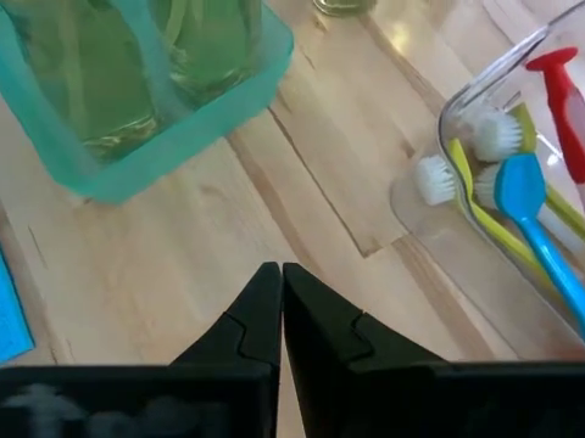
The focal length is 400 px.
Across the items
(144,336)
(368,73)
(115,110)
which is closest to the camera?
(115,110)

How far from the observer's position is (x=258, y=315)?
74mm

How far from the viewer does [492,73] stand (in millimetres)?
255

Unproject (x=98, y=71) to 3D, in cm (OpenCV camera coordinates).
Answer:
(-11.0, -8.4, 21.4)

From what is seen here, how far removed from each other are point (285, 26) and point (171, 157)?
12.1 centimetres

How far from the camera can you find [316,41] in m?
0.354

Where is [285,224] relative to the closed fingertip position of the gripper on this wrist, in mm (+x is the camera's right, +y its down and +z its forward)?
(-5, -15, 196)

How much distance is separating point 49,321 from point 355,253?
228 millimetres

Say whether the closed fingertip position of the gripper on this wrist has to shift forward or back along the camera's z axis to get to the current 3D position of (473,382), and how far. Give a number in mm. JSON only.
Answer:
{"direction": "back", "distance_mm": 72}

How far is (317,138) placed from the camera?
0.329m

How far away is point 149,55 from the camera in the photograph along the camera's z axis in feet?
1.020

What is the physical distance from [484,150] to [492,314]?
0.124 m

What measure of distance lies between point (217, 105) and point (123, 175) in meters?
0.078

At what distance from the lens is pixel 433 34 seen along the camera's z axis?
372 mm

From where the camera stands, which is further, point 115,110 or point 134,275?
point 134,275

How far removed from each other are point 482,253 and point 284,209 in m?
0.155

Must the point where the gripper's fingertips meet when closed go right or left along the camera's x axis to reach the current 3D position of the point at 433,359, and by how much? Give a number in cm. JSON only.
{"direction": "right", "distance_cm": 2.1}

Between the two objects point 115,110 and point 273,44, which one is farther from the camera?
point 273,44

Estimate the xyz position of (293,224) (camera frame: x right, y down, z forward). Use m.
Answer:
(0.000, 0.004, 0.307)

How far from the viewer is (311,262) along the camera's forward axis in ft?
0.987

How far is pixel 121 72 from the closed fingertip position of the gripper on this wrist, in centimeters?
18.8

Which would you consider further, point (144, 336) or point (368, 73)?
point (368, 73)

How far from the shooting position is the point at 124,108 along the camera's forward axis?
0.249 meters

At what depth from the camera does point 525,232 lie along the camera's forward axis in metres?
0.302

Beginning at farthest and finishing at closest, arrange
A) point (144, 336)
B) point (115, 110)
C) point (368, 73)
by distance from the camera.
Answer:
point (368, 73)
point (144, 336)
point (115, 110)

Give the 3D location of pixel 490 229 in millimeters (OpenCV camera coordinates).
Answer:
(142, 8, 301)

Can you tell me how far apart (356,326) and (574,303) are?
0.280m
